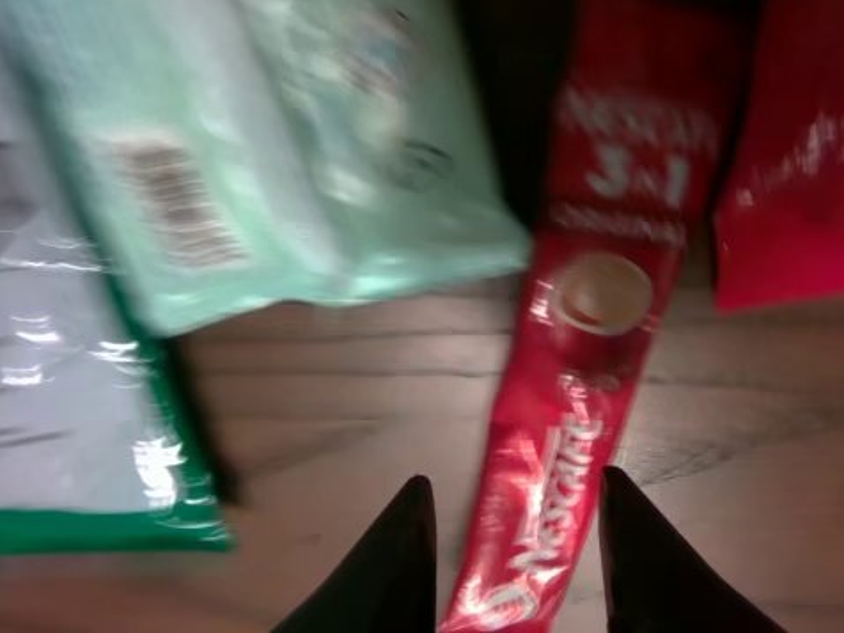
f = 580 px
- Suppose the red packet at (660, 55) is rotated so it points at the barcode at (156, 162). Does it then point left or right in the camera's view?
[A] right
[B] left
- B
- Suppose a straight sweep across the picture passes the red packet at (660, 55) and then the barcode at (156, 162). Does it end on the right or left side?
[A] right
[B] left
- B
